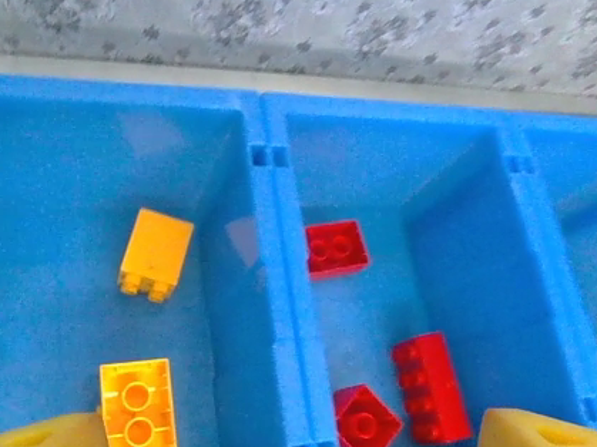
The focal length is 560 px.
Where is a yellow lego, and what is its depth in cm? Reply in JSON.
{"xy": [160, 238], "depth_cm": 31.4}
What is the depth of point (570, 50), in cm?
49.5
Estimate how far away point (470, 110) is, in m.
0.323
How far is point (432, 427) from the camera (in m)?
0.330
